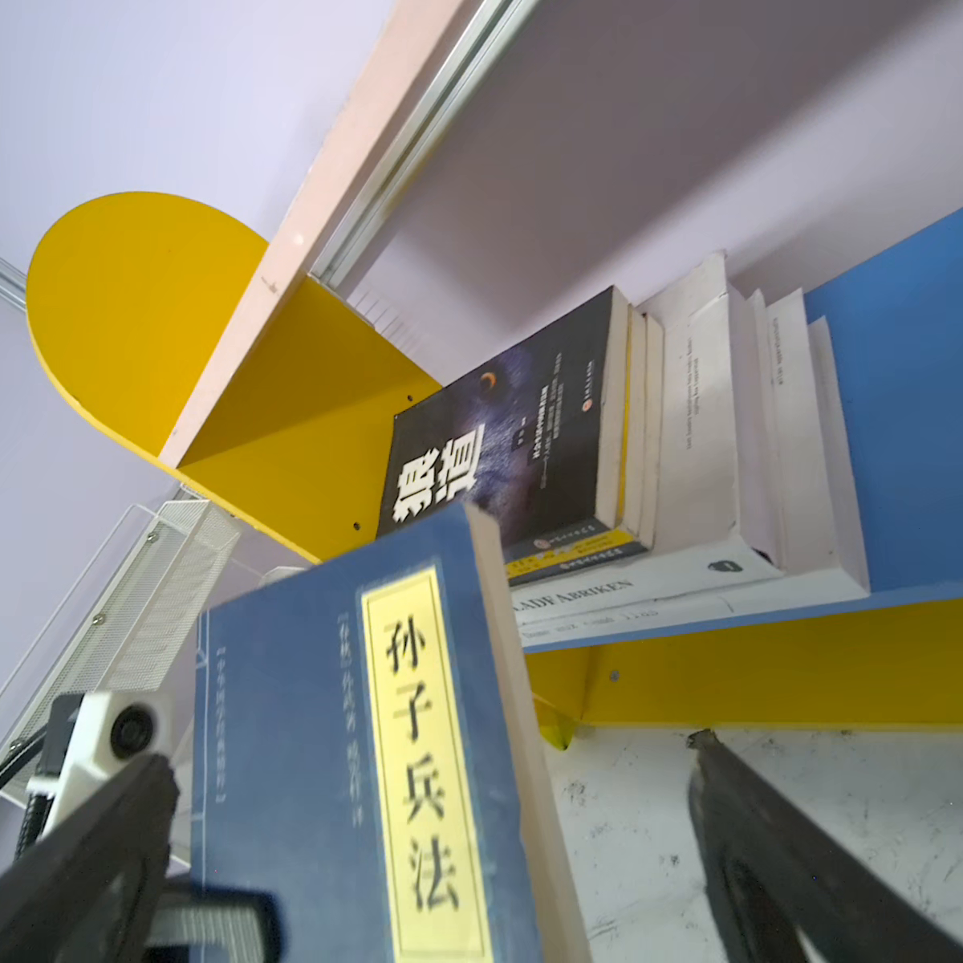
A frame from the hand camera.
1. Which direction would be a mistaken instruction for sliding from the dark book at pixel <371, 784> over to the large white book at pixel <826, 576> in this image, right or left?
left
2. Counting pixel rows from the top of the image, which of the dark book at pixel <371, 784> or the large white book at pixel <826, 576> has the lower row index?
the large white book
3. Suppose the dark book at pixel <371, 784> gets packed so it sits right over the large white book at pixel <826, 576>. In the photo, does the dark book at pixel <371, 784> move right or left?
right
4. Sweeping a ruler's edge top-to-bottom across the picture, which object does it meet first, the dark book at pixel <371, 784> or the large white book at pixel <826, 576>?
the large white book
